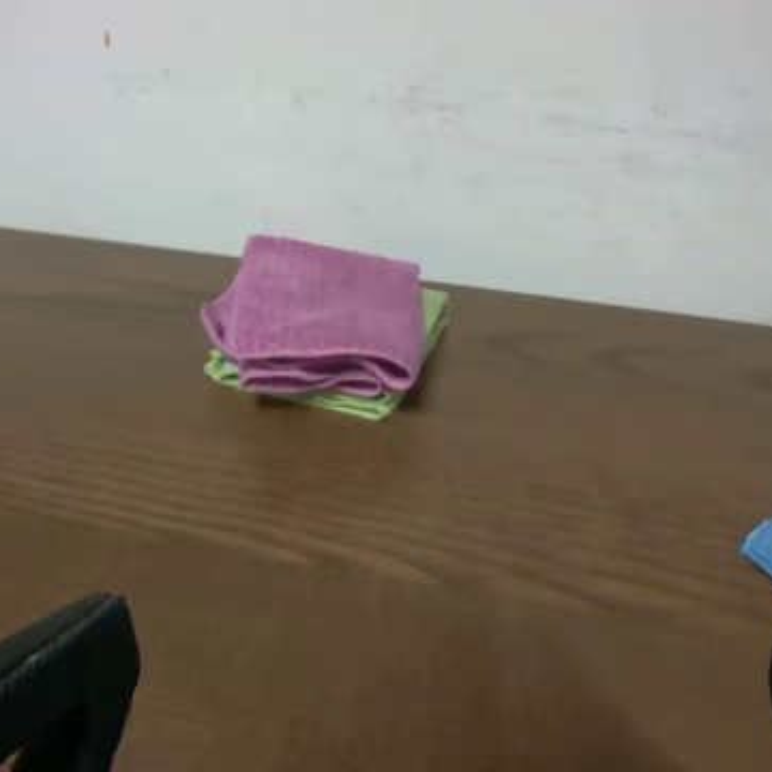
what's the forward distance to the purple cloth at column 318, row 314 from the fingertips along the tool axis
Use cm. 33.2
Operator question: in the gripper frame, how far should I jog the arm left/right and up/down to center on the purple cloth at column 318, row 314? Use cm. left 8.1 / down 7.5
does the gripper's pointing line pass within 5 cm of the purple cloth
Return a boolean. False
